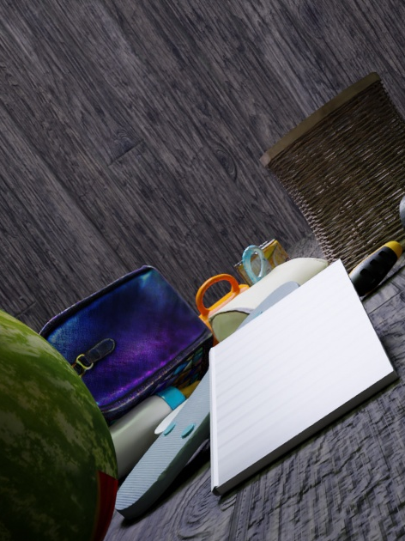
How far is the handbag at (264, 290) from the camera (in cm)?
87.0
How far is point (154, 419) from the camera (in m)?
0.817
